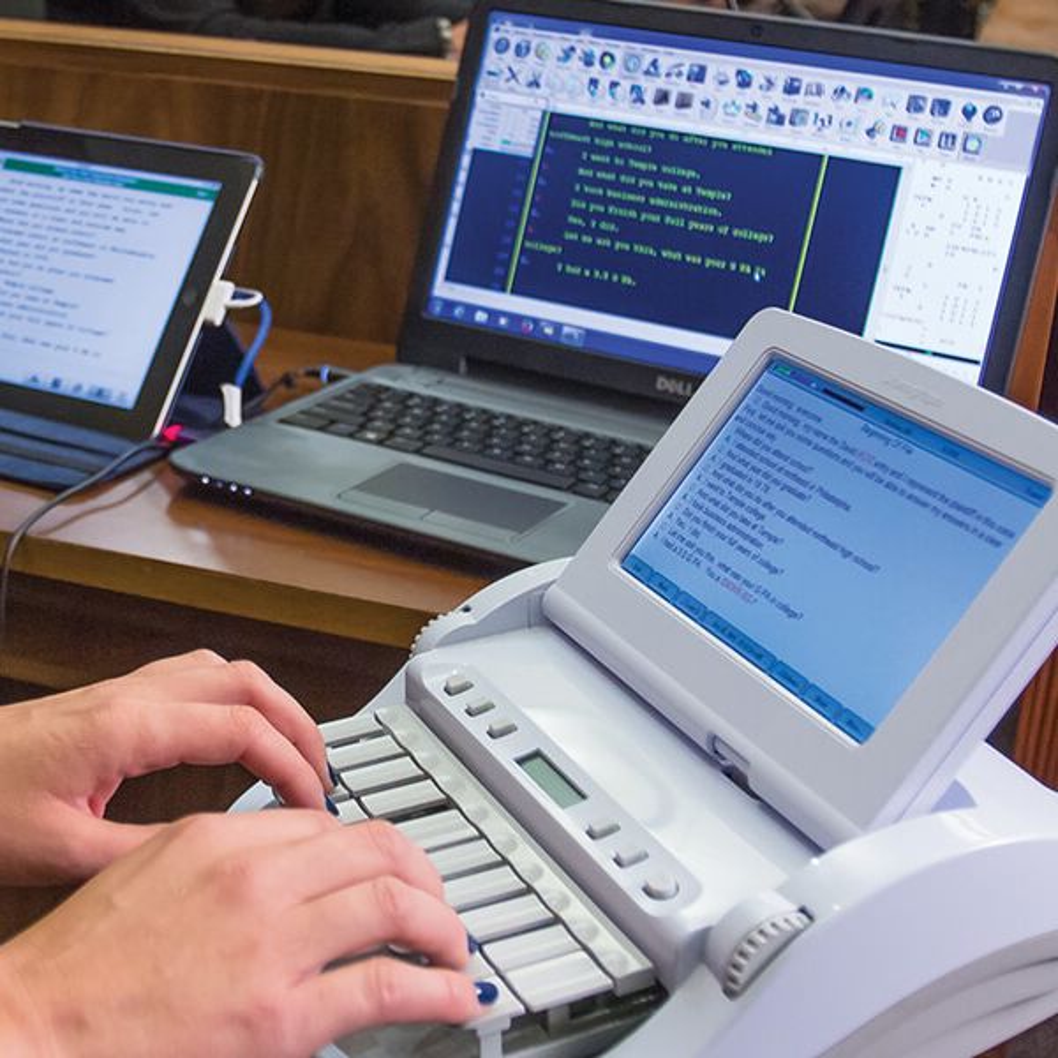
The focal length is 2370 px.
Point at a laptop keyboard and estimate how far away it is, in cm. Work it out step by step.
Position in the image: (476, 439)
Opposite edges: (283, 418), (635, 468)
Size in pixels = sqrt((635 - 283)^2 + (468 - 418)^2) = 356 px
Real size ≈ 21.3 cm
Depth = focal length * real size / size in pixels = 2370 * 21.3 / 356 = 141.8 cm
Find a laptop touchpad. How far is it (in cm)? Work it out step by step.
Position in the image: (455, 498)
Opposite edges: (342, 492), (552, 514)
Size in pixels = sqrt((552 - 342)^2 + (514 - 492)^2) = 211 px
Real size ≈ 11.8 cm
Depth = focal length * real size / size in pixels = 2370 * 11.8 / 211 = 132.5 cm
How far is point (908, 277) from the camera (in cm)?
140.4
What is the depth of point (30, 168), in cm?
150.8
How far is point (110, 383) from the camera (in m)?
1.439
